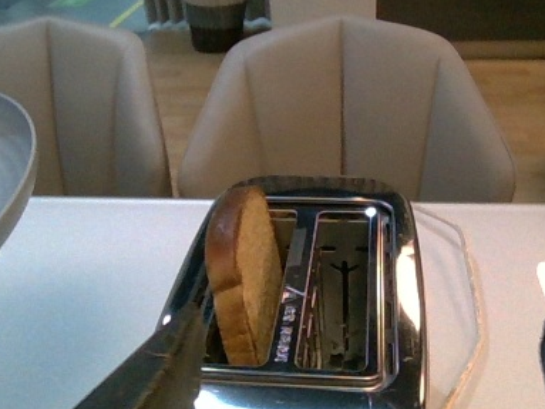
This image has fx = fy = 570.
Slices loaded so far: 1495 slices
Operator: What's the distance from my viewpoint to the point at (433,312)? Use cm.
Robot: 57.7 cm
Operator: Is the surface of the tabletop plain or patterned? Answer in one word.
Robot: Plain
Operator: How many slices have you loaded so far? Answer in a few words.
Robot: 1495 slices
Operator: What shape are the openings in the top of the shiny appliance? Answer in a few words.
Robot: Long rectangular slots
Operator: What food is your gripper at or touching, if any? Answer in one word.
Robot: Bread
